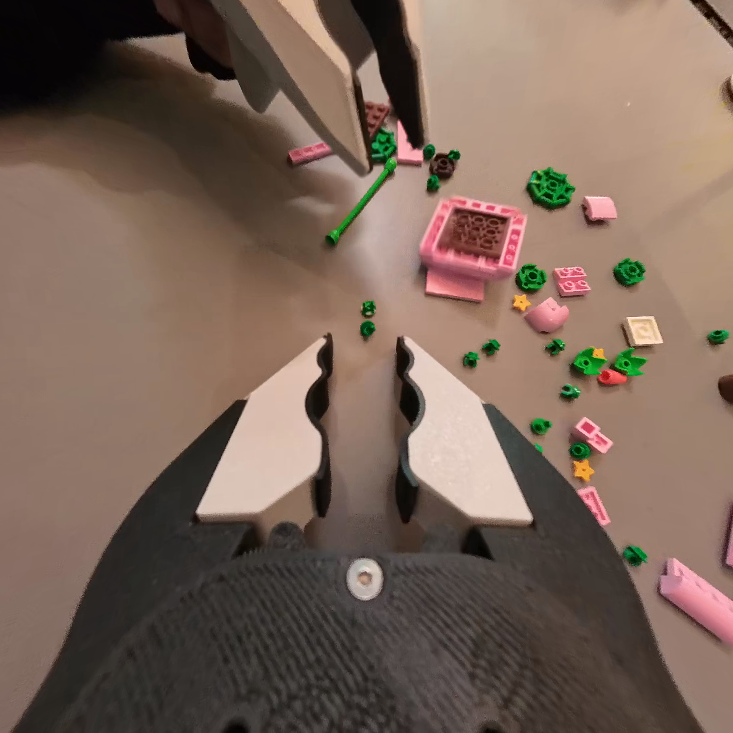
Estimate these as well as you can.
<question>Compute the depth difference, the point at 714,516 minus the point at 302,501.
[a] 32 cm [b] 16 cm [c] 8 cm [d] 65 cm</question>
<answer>[c]</answer>
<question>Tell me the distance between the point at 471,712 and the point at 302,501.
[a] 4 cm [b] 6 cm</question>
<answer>[a]</answer>
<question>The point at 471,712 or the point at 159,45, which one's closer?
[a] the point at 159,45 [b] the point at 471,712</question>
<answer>[b]</answer>
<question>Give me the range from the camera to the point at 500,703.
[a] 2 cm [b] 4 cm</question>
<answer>[b]</answer>
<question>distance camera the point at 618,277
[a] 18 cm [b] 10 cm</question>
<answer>[a]</answer>
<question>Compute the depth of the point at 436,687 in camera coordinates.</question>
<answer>4 cm</answer>
